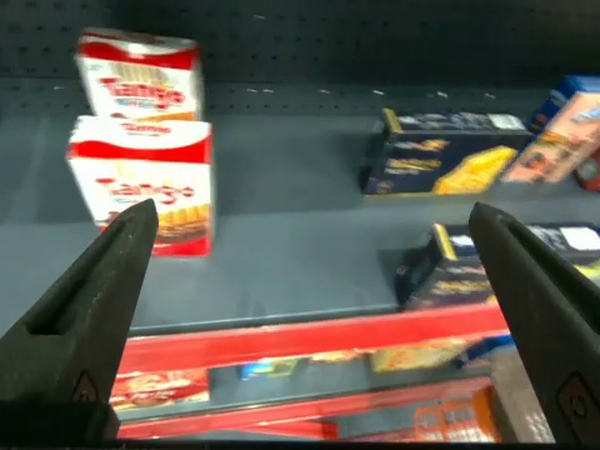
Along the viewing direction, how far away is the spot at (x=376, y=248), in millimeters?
It's 480 millimeters away.

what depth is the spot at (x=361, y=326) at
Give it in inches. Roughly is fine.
17 inches from the camera.

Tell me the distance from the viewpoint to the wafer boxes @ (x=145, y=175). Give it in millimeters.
Roughly 318 millimeters from the viewpoint.

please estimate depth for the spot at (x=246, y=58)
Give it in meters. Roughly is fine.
0.51 meters.

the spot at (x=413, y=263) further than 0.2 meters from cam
Yes.

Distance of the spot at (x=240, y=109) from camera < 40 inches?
Yes.

